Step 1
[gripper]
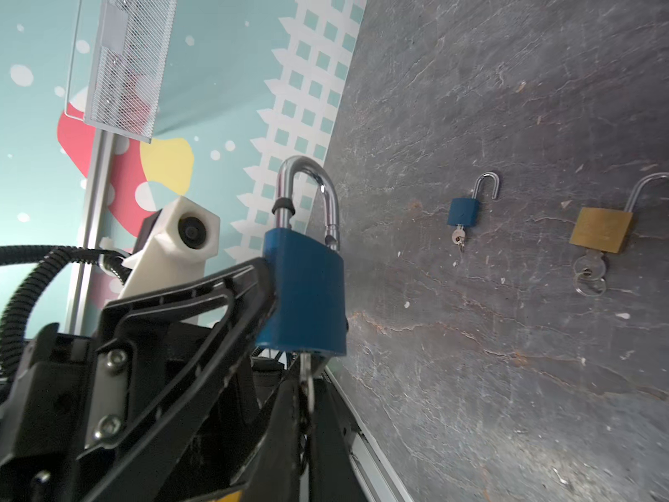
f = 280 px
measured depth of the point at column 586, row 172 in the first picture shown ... 22cm.
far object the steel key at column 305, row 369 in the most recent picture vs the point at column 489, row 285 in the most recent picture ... The point at column 489, row 285 in the most recent picture.
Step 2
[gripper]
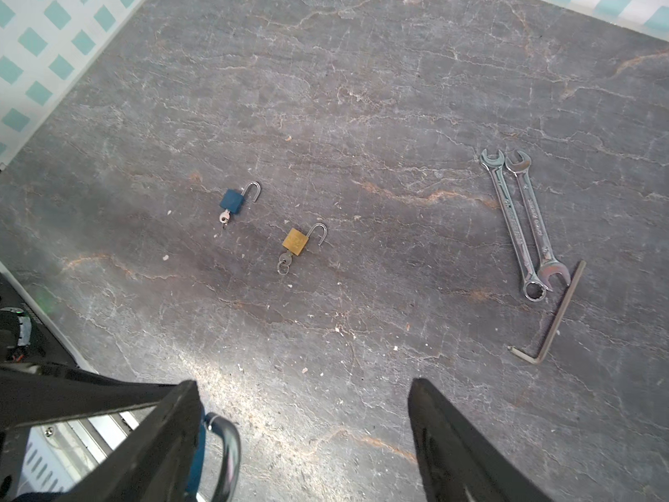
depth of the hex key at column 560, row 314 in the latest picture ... 31cm.
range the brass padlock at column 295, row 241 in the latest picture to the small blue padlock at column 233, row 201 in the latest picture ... 10cm.
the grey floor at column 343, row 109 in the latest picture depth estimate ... 38cm.
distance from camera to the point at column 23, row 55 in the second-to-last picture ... 41cm.
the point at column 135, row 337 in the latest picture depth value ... 33cm.
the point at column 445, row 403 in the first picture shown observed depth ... 27cm.
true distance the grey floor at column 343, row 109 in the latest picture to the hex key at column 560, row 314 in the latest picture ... 33cm.
